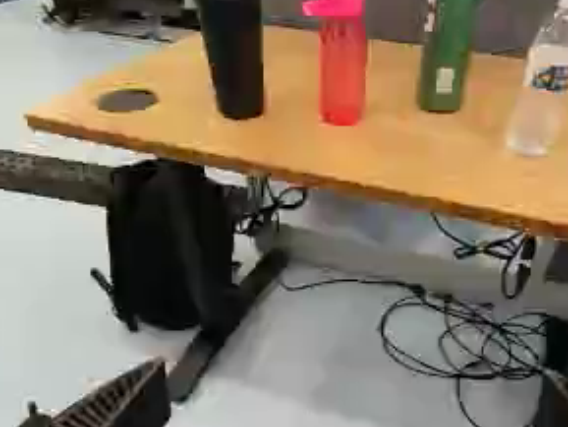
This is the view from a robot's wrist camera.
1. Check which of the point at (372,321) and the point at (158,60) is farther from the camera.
point at (372,321)
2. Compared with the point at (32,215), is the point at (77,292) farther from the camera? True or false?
False.
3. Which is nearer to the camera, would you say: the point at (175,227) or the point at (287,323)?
point at (175,227)
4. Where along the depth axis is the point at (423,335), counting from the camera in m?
1.22
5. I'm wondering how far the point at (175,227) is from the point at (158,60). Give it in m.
0.36
